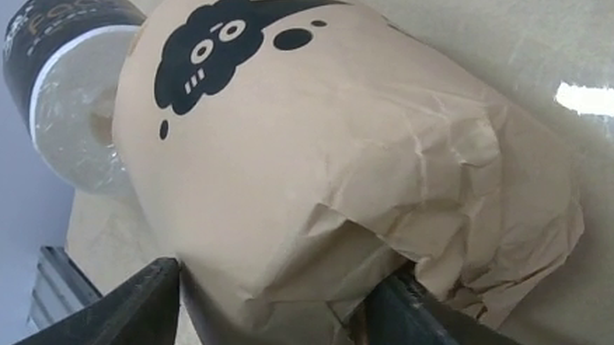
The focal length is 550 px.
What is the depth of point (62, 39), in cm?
28.2
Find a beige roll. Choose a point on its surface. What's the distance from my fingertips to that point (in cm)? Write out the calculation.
Where the fingertips would meet: at (269, 271), depth: about 14.9 cm
Beige roll: at (348, 140), depth: about 10.8 cm
Ahead = object depth - fingertip depth = 10.8 - 14.9 = -4.1 cm
Right of the fingertips: about 1.6 cm
Down from the fingertips: about -3.0 cm
Straight-line distance = sqrt(ahead^2 + right^2 + down^2) = sqrt((-4.1)^2 + 1.6^2 + (-3.0)^2) = 5.3 cm
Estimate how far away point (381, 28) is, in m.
0.136
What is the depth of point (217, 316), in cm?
13.0
